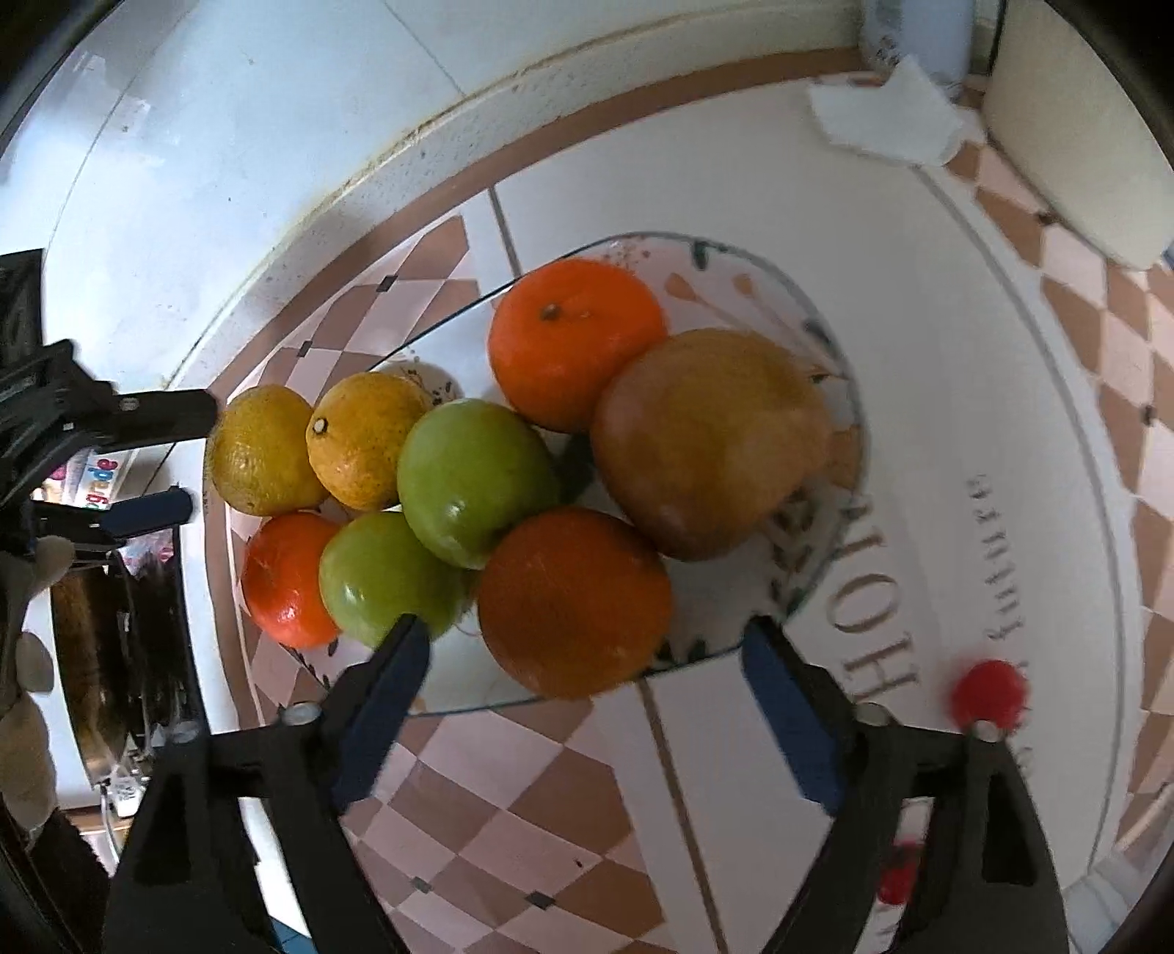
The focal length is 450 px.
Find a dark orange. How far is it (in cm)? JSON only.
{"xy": [577, 602], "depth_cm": 10.3}
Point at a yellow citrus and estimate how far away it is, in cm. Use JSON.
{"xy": [265, 452], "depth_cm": 15.4}
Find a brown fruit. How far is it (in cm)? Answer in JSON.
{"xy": [709, 441], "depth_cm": 9.6}
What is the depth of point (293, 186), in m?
0.20
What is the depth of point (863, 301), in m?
0.15
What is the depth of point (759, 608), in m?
0.13
